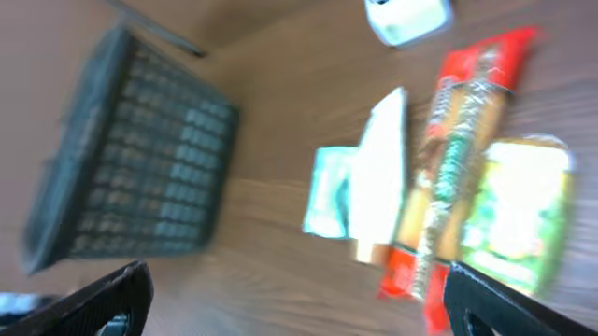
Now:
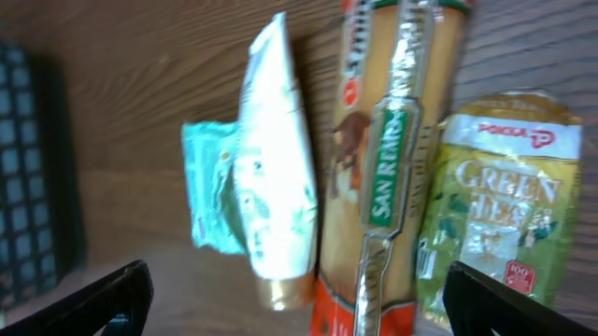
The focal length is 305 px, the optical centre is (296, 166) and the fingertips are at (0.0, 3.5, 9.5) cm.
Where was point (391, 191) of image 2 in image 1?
[450, 180]
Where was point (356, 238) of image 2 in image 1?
[424, 209]
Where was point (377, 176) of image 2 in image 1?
[442, 171]
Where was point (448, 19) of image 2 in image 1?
[497, 94]
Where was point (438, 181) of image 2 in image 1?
[481, 181]
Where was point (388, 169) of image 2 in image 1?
[449, 167]
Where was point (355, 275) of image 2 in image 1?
[420, 231]
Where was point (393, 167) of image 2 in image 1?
[453, 166]
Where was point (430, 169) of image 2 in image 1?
[477, 174]
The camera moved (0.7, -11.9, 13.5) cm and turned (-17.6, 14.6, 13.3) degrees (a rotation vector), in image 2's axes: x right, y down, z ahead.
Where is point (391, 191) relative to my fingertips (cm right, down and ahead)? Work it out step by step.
In image 1: (450, 180)
Lens distortion: small
With the camera's turn undone = (450, 180) rotated by (17.6, -14.6, -13.3) degrees = (355, 62)
Shift in y = 62 − 191 = -129 px
Pixels from centre = 62 − 166 = -104 px
Depth = (focal length × move down − pixels from centre × move ahead) ÷ shift = (305 × (-11.9) − (-104) × 13.5) ÷ (-129) = (-3629.5 − (-1404)) ÷ (-129) = -2225.5 ÷ (-129) = 17.3 cm
Right of the camera = (x − centre x) × depth ÷ focal length = (391 − 296) × 17.3 ÷ 305 = 5.4 cm
Down from the camera = (y − centre y) × depth ÷ focal length = (191 − 166) × 17.3 ÷ 305 = 1.4 cm
From the fingertips = (right, down, depth) − fingertips = (5.4, 1.4, 17.3) − (0.0, 3.5, 9.5) = (5.4, -2.1, 7.8) cm
Between the fingers? no
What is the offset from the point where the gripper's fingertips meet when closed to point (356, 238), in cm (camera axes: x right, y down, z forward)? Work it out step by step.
In image 1: (424, 209)
Lens distortion: small
With the camera's turn undone = (424, 209) rotated by (17.6, -14.6, -13.3) degrees = (337, 95)
Shift in y = 95 − 238 = -143 px
Pixels from centre = 95 − 166 = -71 px
Depth = (focal length × move down − pixels from centre × move ahead) ÷ shift = (305 × (-11.9) − (-71) × 13.5) ÷ (-143) = (-3629.5 − (-958.5)) ÷ (-143) = -2671 ÷ (-143) = 18.7 cm
Right of the camera = (x − centre x) × depth ÷ focal length = (356 − 296) × 18.7 ÷ 305 = 3.7 cm
Down from the camera = (y − centre y) × depth ÷ focal length = (238 − 166) × 18.7 ÷ 305 = 4.4 cm
From the fingertips = (right, down, depth) − fingertips = (3.7, 4.4, 18.7) − (0.0, 3.5, 9.5) = (3.7, 0.9, 9.2) cm
Between the fingers? no
